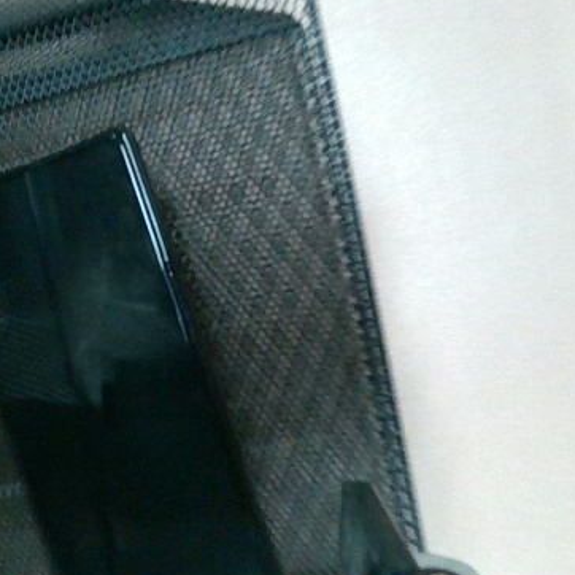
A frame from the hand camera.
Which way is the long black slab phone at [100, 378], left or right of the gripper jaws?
From what I can see, left.
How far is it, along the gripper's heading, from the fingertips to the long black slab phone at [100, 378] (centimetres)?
Estimated 4.9 cm.
